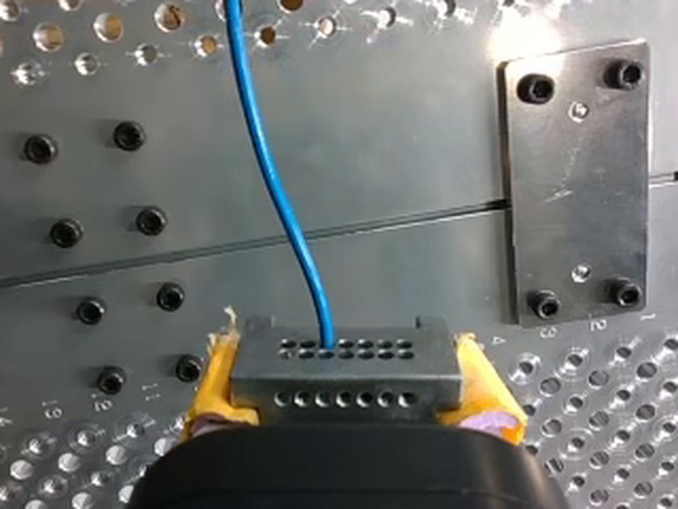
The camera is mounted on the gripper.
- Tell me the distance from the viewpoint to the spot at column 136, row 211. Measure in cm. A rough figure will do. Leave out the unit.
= 23
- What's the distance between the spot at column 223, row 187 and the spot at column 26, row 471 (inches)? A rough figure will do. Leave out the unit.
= 6
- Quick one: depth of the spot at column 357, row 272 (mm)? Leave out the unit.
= 242
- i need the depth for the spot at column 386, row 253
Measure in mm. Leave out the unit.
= 240
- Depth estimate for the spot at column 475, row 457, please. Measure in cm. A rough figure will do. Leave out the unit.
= 8
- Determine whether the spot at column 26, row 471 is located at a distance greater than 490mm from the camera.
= no
